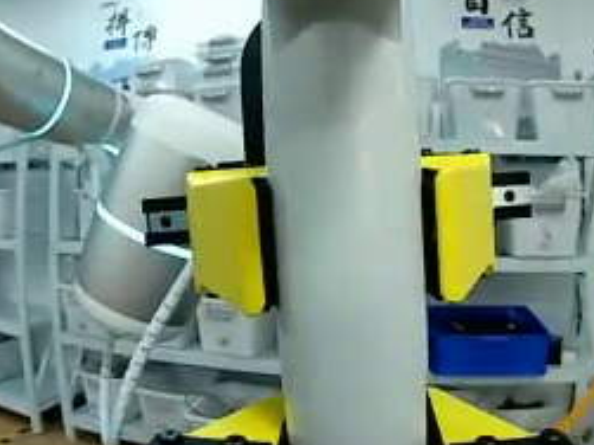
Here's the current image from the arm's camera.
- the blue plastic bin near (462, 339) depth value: 165.5 centimetres
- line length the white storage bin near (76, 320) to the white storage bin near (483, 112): 192.8 centimetres
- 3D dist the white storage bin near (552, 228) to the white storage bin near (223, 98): 131.8 centimetres
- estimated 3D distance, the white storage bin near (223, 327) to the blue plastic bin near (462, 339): 90.1 centimetres
